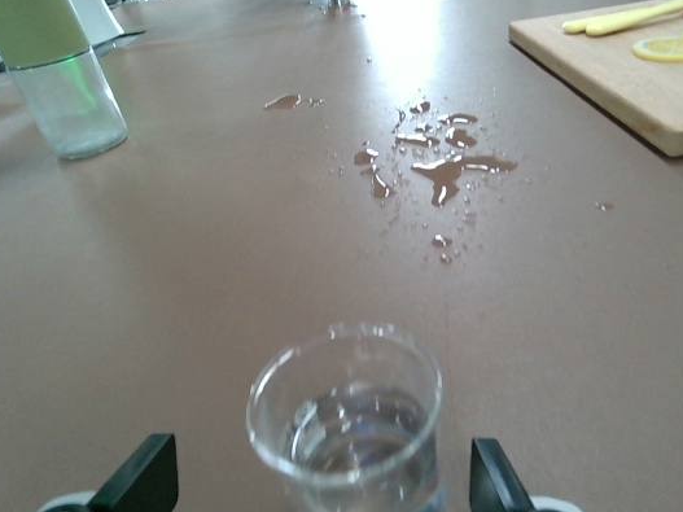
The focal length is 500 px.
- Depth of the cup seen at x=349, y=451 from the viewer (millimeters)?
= 176
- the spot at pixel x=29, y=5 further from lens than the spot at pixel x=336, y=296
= yes
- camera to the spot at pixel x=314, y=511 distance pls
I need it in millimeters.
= 144
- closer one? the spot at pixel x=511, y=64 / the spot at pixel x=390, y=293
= spot at pixel x=390, y=293
